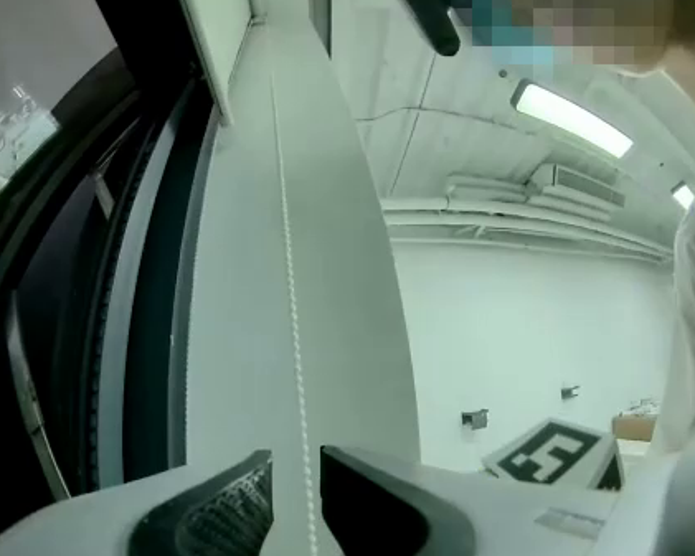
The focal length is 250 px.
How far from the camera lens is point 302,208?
30.5cm

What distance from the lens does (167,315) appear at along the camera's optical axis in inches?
7.48

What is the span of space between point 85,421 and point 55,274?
8.93 inches

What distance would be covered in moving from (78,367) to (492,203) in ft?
7.74

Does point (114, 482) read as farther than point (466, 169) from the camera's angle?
No

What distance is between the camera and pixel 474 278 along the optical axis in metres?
2.19

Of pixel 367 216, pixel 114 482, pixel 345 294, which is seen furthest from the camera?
pixel 367 216

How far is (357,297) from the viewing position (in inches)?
10.41

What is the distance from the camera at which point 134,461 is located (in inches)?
4.89

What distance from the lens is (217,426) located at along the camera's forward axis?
0.596ft

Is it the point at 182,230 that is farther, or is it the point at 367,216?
the point at 367,216

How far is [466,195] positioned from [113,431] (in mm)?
2233

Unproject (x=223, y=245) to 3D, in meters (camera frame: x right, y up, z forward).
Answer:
(-0.141, 0.043, 0.269)

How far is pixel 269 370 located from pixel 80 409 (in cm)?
17.4

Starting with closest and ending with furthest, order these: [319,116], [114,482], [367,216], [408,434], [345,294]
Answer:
1. [114,482]
2. [408,434]
3. [345,294]
4. [367,216]
5. [319,116]

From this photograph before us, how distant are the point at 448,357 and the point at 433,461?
76.7 cm

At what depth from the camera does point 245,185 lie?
309 mm

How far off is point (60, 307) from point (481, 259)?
2.63m

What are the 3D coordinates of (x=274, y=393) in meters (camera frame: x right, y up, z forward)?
(-0.065, -0.107, 0.206)

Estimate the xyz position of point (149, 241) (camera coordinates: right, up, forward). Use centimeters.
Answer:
(-21.1, 5.0, 22.2)

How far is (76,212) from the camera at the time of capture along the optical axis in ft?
0.76

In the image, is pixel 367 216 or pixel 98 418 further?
pixel 367 216

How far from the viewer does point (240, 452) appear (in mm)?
175
